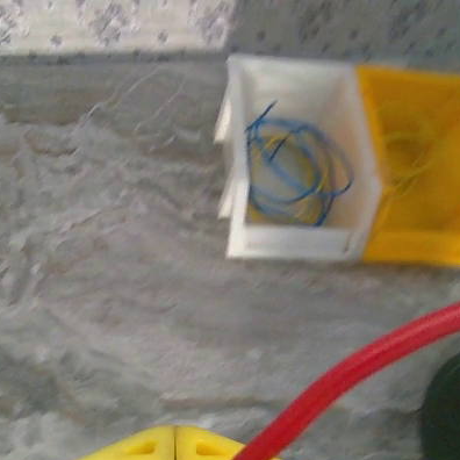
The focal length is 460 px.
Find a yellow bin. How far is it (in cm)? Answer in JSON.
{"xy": [450, 198], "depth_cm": 44.8}
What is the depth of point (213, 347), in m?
0.390
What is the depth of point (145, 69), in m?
0.506
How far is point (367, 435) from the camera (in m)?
0.374
